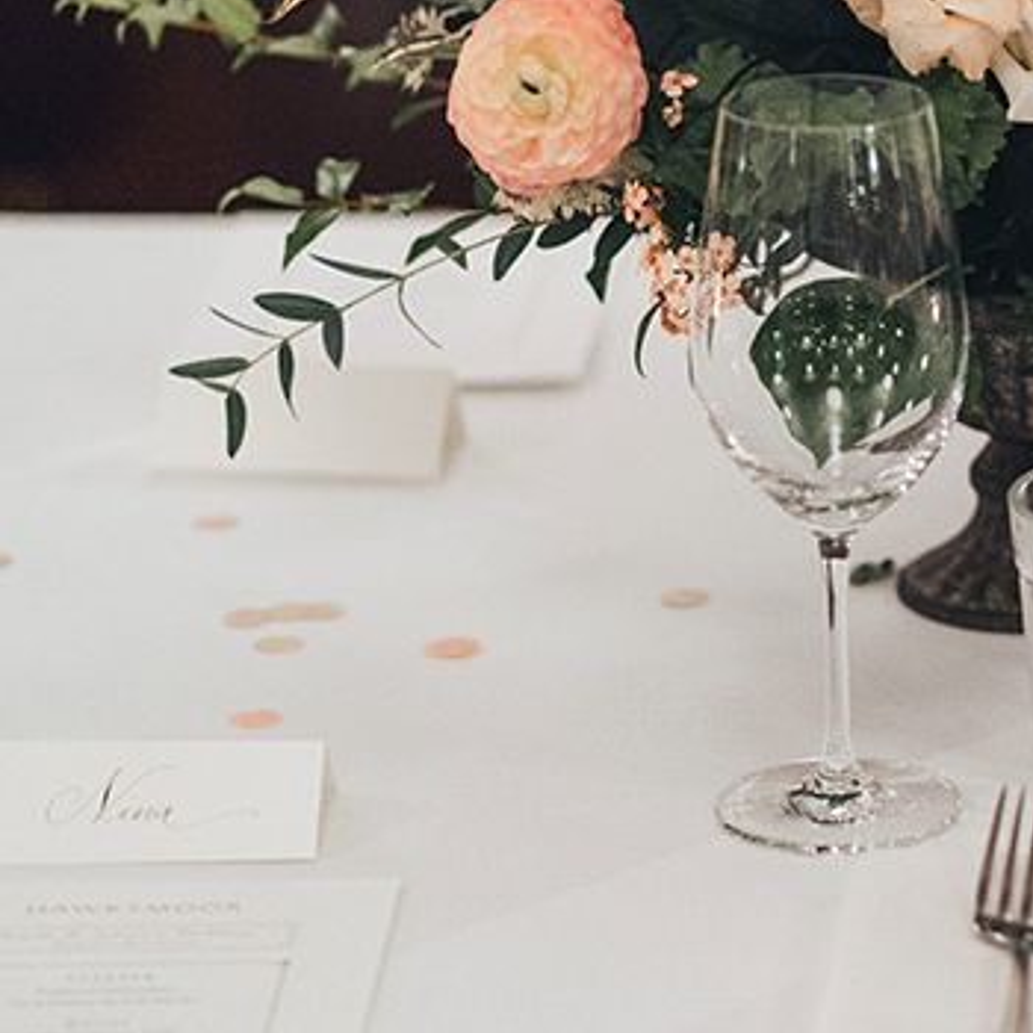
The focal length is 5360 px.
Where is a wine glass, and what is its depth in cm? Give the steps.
Location: (833, 385)
Edges: (827, 78), (839, 851)
Apparent size = √((839 − 827)² + (851 − 78)²) = 773 px
Real size ≈ 20.6 cm
Depth = focal length × real size ÷ apparent size = 5360 × 20.6 ÷ 773 = 142.8 cm
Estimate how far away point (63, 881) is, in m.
1.446
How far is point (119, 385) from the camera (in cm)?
182.8
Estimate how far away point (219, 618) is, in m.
1.637
